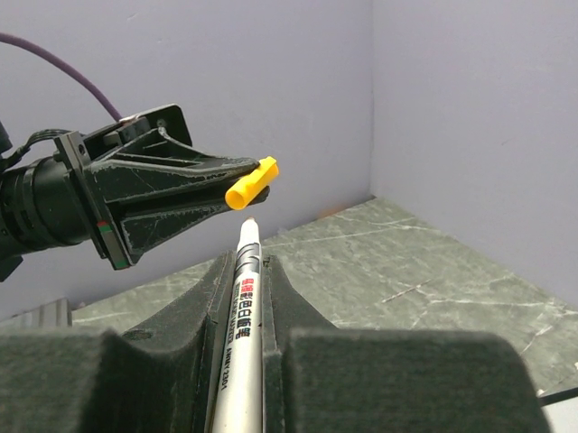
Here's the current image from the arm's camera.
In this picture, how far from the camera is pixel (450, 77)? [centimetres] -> 67
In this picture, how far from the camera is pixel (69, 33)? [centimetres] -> 55
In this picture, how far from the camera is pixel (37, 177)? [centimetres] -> 22
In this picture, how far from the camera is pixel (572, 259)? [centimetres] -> 59
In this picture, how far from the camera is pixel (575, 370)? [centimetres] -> 52
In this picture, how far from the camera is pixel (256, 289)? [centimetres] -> 12
